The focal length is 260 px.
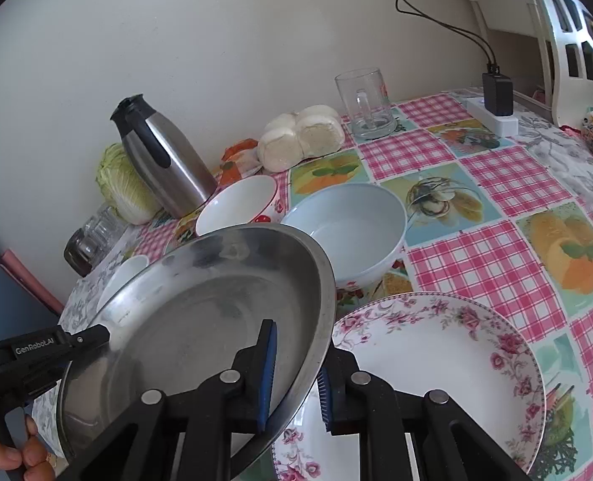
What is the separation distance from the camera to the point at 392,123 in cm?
40.0

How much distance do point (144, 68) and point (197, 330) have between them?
0.638 meters

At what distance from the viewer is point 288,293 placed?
165 millimetres

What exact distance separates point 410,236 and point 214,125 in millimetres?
538

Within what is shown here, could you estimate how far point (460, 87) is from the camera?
0.476 meters

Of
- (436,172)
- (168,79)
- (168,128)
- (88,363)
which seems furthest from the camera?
(168,79)

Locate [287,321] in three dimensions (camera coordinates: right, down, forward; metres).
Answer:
(-0.006, 0.049, 0.151)

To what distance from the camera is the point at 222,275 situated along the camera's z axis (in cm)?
20.7

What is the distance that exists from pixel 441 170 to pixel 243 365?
0.320 meters

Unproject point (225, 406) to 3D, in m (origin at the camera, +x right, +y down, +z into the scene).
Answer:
(-0.021, 0.048, 0.062)

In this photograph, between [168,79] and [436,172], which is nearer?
[436,172]

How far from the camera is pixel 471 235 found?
208 mm

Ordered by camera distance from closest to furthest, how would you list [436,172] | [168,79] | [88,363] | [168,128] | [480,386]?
[480,386], [88,363], [436,172], [168,128], [168,79]

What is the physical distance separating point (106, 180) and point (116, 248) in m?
0.192

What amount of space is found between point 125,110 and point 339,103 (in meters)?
0.464

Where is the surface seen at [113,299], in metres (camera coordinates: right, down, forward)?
(-0.177, 0.054, 0.197)

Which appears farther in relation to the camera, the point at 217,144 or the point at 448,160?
the point at 217,144

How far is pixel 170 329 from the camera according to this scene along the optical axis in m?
0.182

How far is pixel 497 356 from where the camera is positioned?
0.397 feet

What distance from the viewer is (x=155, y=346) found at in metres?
0.174

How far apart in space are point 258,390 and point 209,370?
0.094 metres

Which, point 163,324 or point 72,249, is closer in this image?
point 163,324

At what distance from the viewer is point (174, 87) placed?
49.1 centimetres
